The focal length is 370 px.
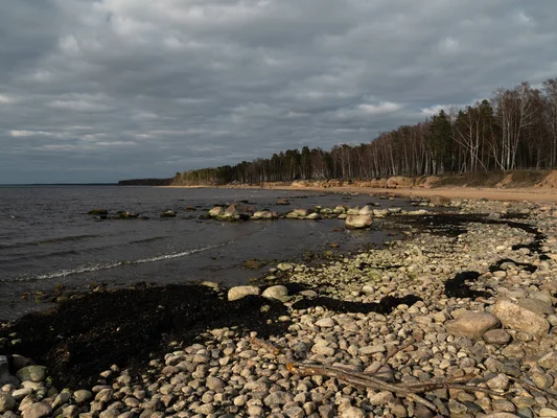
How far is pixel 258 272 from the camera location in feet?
44.8

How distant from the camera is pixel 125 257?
1694 cm

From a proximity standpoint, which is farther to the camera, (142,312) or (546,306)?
(142,312)

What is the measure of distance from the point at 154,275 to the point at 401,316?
362 inches

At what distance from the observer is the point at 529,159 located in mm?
76472

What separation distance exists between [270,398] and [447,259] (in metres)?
10.4

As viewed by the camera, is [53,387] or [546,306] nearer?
[53,387]

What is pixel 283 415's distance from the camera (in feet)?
15.5

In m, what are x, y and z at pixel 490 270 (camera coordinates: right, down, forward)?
(6.59, 1.90, 11.27)

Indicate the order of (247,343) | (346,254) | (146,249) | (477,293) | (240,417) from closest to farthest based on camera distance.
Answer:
(240,417), (247,343), (477,293), (346,254), (146,249)

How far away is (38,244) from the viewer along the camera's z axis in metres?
20.6

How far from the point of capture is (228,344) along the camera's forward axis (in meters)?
7.04

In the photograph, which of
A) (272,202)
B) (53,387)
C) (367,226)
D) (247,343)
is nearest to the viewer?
(53,387)

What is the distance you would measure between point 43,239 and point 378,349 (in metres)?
21.6

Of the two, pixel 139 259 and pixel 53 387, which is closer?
pixel 53 387

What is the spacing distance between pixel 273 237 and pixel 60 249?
11200mm

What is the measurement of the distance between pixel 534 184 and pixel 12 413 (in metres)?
63.7

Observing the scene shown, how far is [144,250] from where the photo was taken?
61.5 ft

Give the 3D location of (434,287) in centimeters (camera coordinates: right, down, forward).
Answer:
(424, 215, 993)

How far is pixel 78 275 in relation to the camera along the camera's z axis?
13.8 metres

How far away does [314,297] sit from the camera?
973cm

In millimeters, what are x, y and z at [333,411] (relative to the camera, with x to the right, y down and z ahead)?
(720, 2620, 4767)

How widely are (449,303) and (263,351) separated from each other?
4700mm
